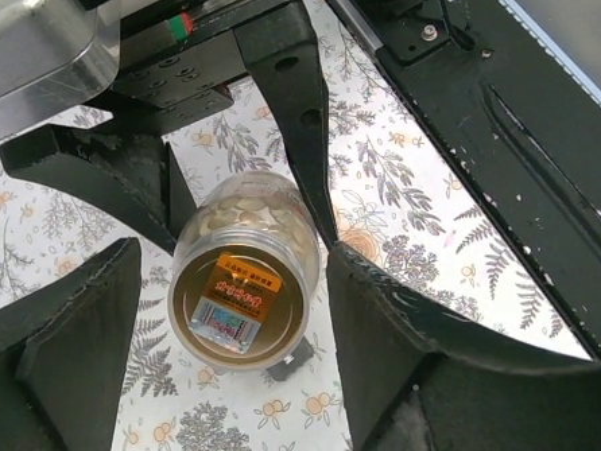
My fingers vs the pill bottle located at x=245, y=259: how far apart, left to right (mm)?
4 mm to the right
